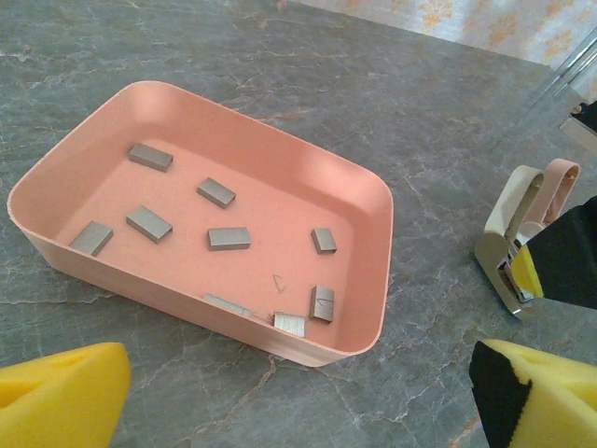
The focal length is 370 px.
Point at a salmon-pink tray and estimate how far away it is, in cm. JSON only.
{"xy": [293, 187], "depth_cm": 26.6}
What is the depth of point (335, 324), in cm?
21.7
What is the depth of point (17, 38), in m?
0.279
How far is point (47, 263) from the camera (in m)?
0.188
